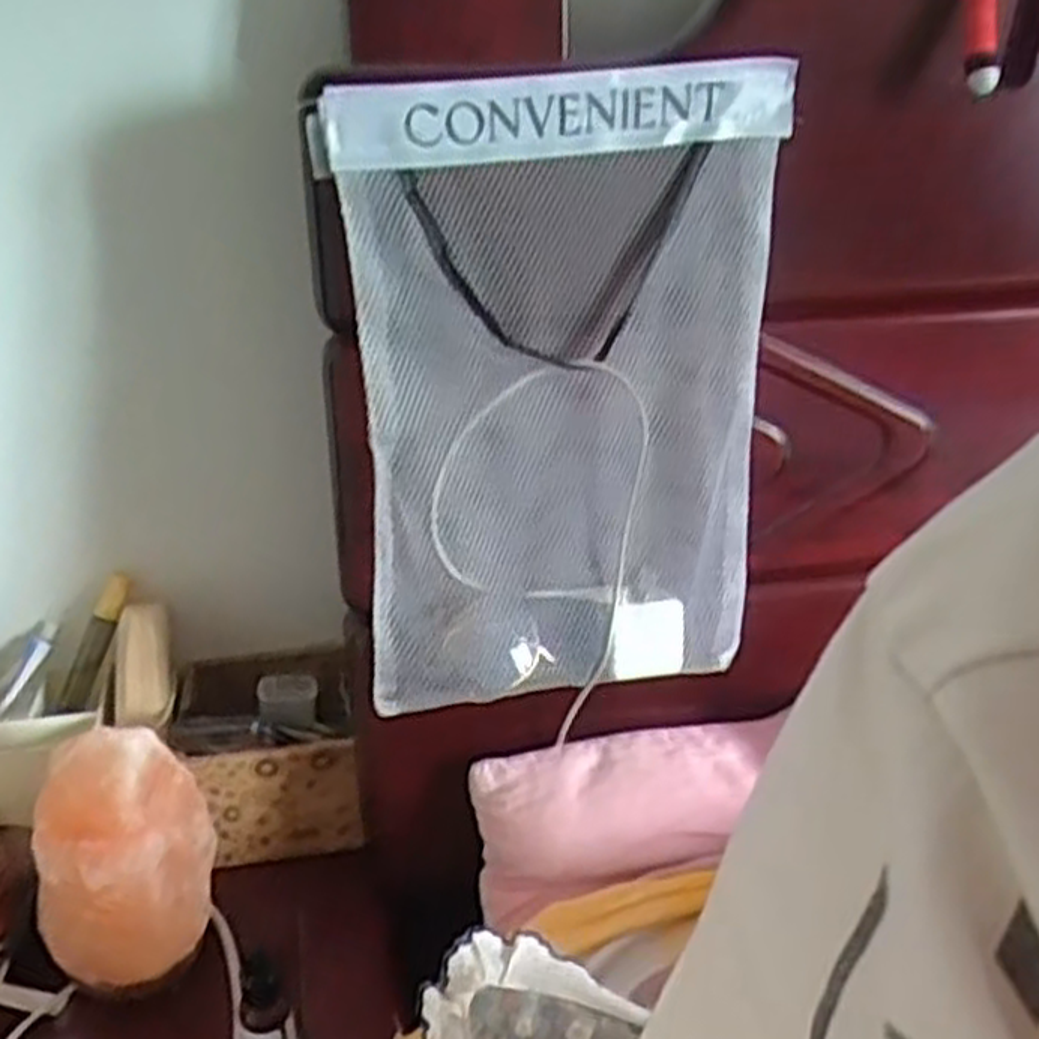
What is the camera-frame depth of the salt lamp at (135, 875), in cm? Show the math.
Edge pixels: (123, 728), (123, 992)
True size across the line of sight ≈ 15.7 cm
Size in the image = 992 − 728 = 264 px
Focal length ≈ 1080 px
Depth = focal length × true size / size in the image = 1080 × 15.7 / 264 = 64.2 cm
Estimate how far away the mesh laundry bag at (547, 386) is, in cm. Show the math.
Edge pixels: (547, 73), (547, 691)
True size across the line of sight ≈ 34.3 cm
Size in the image = 691 − 73 = 618 px
Depth = focal length × true size / size in the image = 1080 × 34.3 / 618 = 59.9 cm
